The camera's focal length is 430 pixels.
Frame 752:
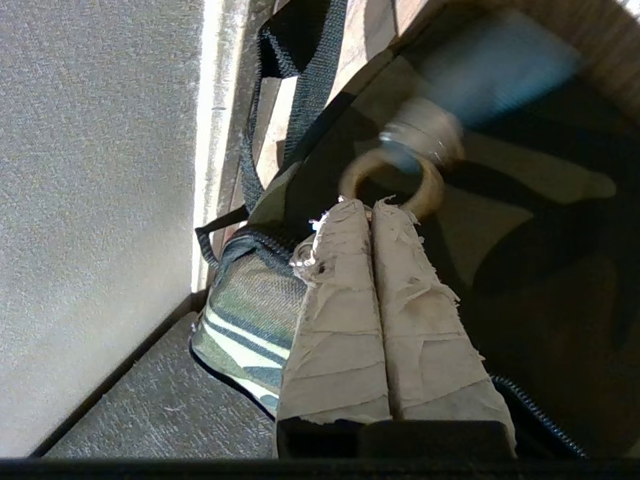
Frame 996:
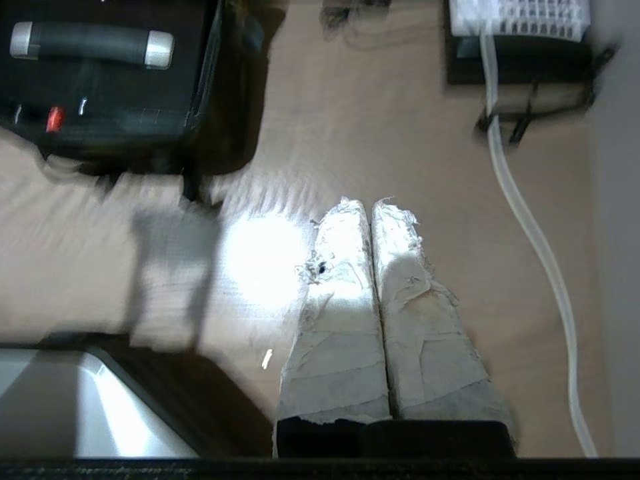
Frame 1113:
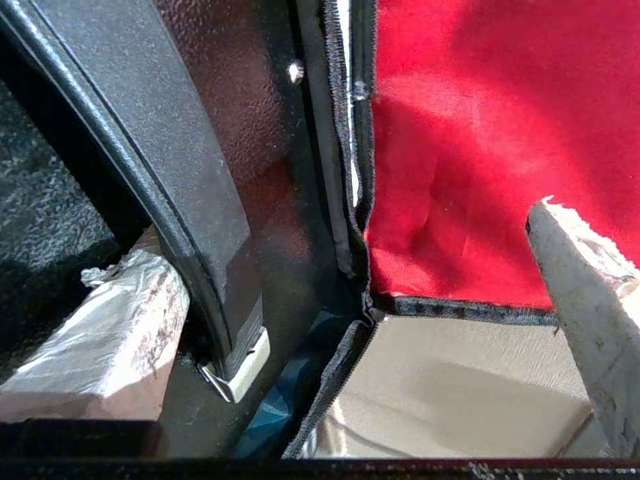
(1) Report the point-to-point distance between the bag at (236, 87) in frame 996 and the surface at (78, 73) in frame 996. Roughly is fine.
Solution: 7 in
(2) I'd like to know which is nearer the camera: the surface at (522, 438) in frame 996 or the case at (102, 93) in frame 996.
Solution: The case at (102, 93) in frame 996
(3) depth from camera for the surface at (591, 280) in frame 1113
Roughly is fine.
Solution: 3 in
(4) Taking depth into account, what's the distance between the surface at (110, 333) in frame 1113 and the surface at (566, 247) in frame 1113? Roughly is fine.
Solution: 4 in
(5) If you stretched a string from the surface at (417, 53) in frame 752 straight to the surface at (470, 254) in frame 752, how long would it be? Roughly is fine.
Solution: 4 in
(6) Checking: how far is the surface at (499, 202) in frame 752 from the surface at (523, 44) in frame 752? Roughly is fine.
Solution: 3 in
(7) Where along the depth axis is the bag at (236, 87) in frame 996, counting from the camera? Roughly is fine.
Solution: 23 in
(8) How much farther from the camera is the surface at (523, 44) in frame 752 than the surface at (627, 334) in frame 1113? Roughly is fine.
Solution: 5 in
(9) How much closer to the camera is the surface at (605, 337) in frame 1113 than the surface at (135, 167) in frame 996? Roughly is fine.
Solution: 21 in
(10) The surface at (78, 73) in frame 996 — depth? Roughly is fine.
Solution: 21 in
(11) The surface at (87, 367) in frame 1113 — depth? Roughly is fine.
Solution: 3 in
